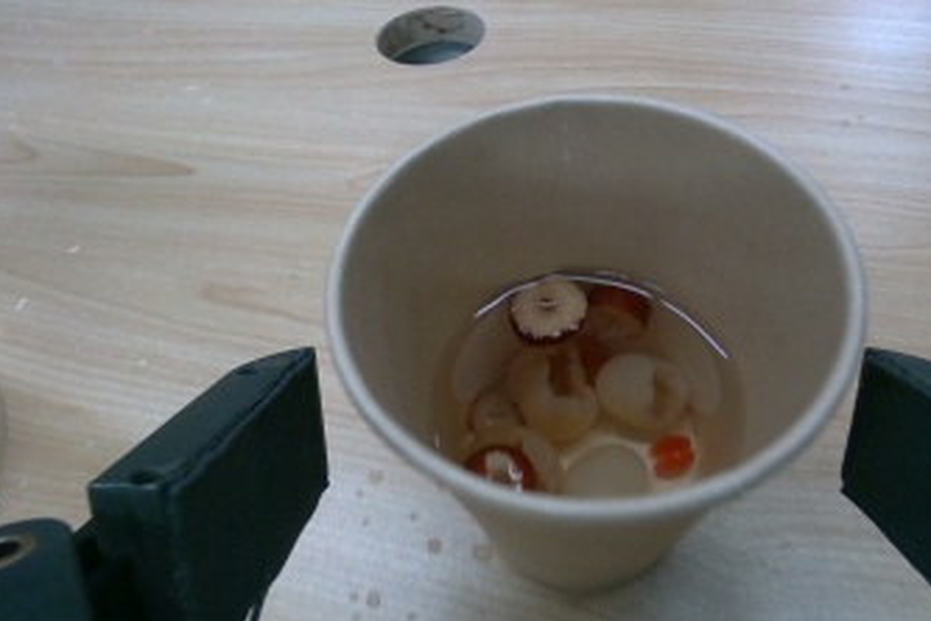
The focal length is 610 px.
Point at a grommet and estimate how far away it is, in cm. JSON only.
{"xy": [431, 34], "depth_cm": 27.9}
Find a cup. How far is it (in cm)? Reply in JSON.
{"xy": [599, 337], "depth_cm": 12.6}
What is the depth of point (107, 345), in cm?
18.5
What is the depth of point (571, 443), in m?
0.129
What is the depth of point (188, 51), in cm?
28.2
